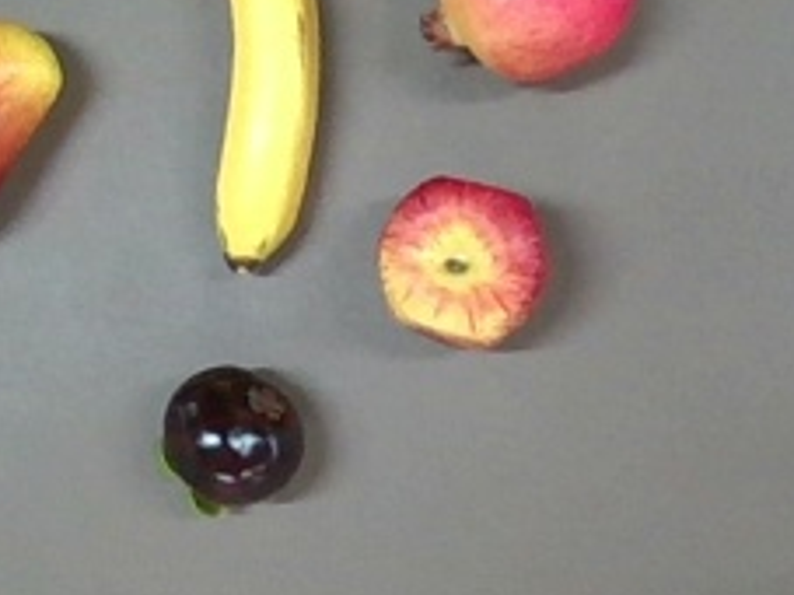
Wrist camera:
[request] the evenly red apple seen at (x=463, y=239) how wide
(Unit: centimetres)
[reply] 6.9
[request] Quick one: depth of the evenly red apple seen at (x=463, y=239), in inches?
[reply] 21.2
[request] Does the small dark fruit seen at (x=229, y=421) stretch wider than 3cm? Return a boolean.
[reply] true
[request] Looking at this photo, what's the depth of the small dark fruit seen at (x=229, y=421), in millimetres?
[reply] 568
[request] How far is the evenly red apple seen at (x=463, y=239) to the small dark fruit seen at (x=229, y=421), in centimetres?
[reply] 12.4
